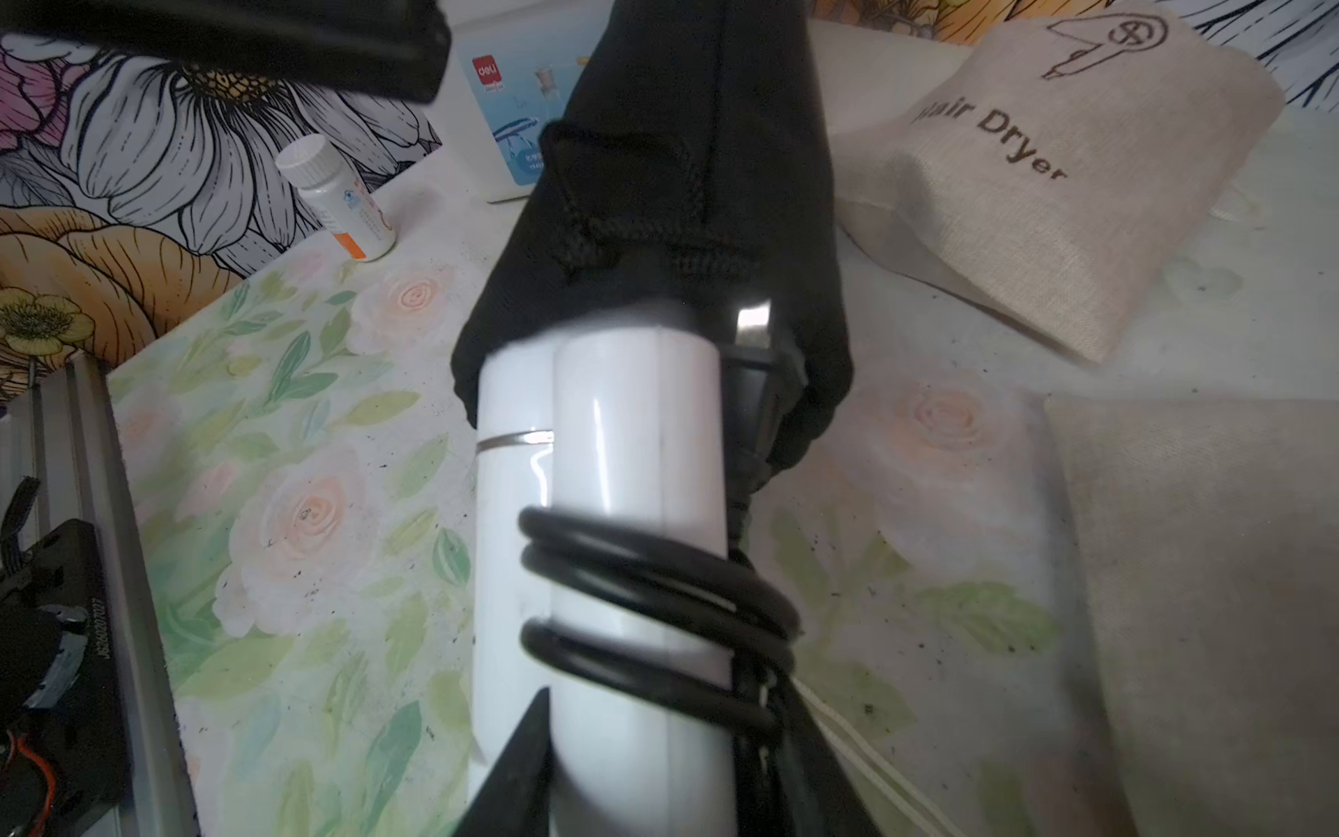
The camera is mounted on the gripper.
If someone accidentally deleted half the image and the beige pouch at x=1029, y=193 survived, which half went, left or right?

left

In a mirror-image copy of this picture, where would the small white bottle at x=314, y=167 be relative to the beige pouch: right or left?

right

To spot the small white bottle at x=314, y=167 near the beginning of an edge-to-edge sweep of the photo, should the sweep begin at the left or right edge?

left

